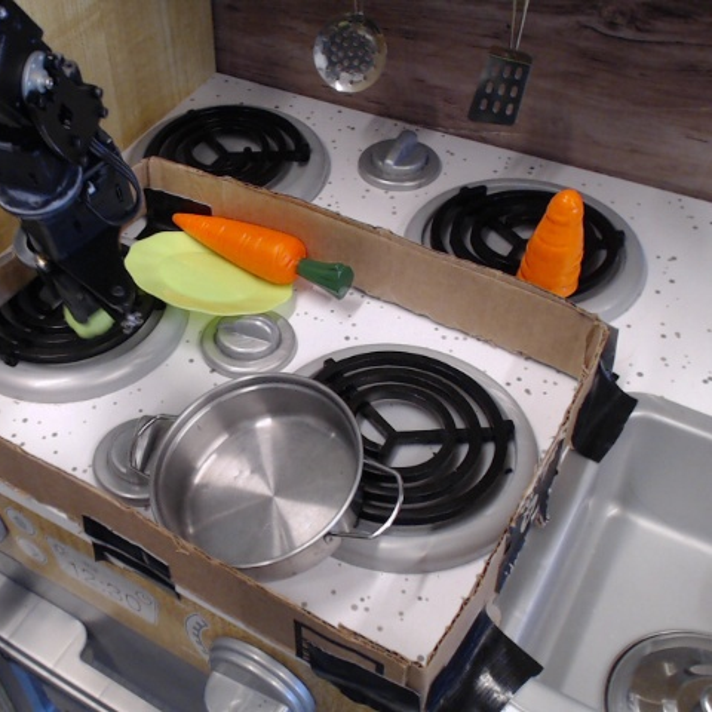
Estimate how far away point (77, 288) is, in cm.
41.9
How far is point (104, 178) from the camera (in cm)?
38.6
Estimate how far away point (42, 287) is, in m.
0.457
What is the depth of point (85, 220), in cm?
39.7
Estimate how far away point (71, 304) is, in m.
0.421
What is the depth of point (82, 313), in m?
0.424
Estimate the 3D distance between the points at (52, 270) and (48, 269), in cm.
0.4
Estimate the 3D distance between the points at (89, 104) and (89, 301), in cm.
10.0
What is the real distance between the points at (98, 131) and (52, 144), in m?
0.040
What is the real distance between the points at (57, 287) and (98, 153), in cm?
10.4
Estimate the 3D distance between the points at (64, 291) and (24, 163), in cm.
8.7
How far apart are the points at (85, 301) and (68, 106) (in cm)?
10.7
